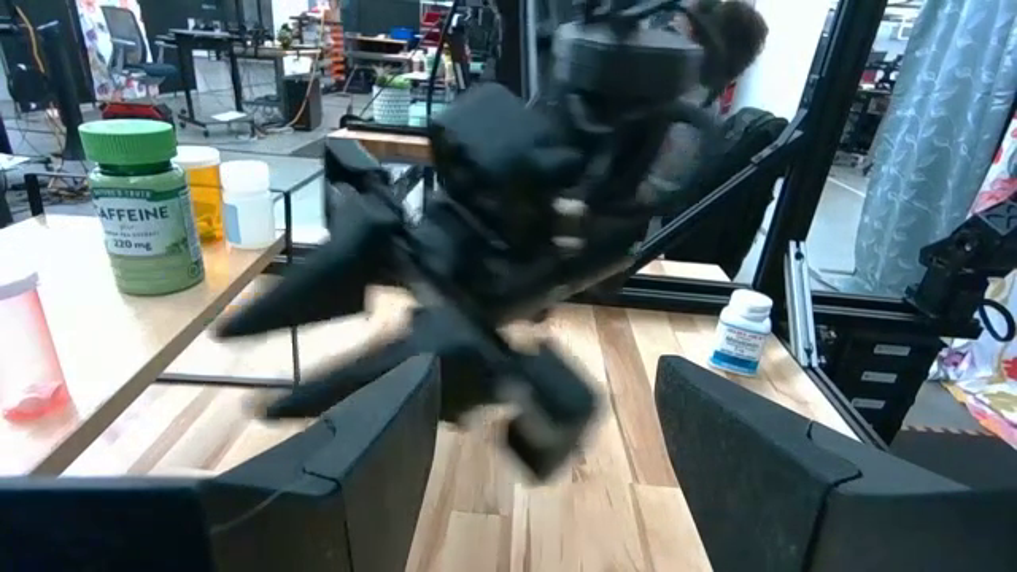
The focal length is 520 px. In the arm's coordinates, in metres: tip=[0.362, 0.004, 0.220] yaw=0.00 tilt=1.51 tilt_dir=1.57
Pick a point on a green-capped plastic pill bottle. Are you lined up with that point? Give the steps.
Green-capped plastic pill bottle: pixel (135, 181)
Going straight down, the gripper lands: below the picture
Offset right in the picture ≈ -0.225 m
Offset up in the picture ≈ 0.196 m
Picture right, in the arm's axes = (cos(yaw), sin(yaw)) = (cos(0.00), sin(0.00)) = (1.000, 0.000)
Picture up, in the arm's axes = (-sin(yaw), cos(yaw)) = (0.000, 1.000)
Move = offset right * picture right + offset up * picture up = -0.225 * (1.000, 0.000) + 0.196 * (0.000, 1.000) = (-0.225, 0.196) m
Goal = tip + move = (0.362, 0.004) + (-0.225, 0.196) = (0.137, 0.200) m
Length of the move = sqrt((-0.225)^2 + 0.196^2) = 0.298 m
Lined up (within 0.02 m)? 0.298 >= 0.02, so no
